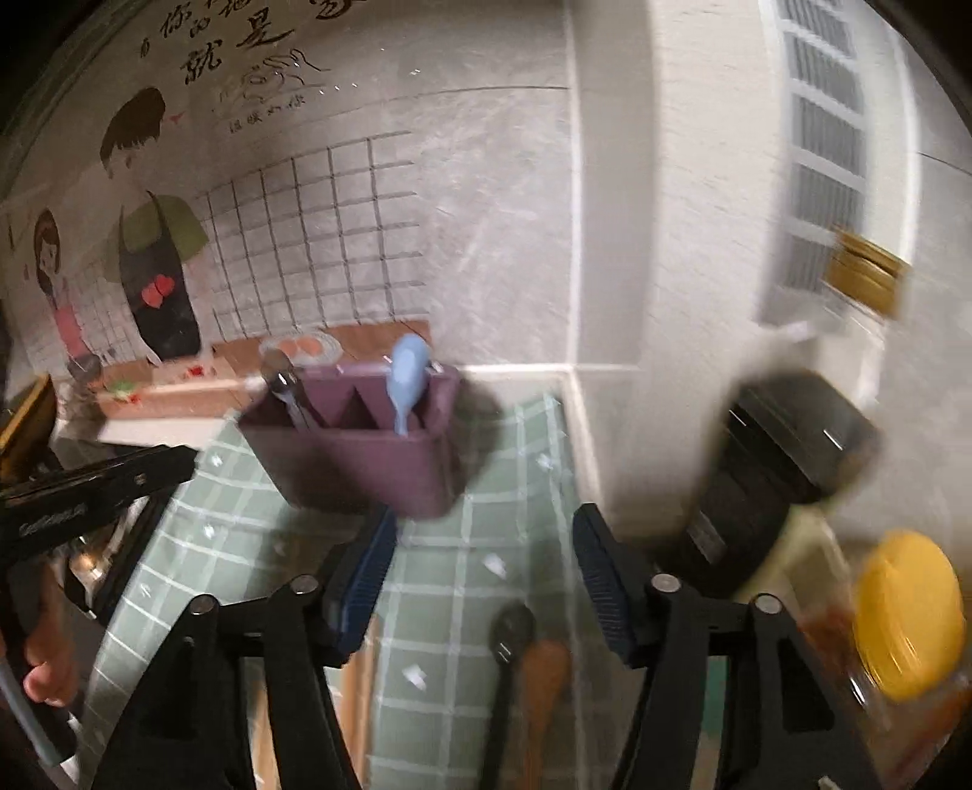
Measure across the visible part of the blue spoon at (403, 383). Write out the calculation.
True size ≈ 3.6 cm
Edges: (386, 380), (427, 388)
Size in pixels = √((427 − 386)² + (388 − 380)²) = 42 px
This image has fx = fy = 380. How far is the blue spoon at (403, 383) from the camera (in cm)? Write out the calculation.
Depth = focal length × true size / size in pixels = 380 × 3.6 / 42 = 32.6 cm
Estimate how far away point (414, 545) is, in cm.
30.0
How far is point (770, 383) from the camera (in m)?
0.122
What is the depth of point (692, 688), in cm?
4.3
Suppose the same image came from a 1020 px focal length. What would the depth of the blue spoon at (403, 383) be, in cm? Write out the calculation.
Depth = focal length × true size / size in pixels = 1020 × 3.6 / 42 = 87.4 cm
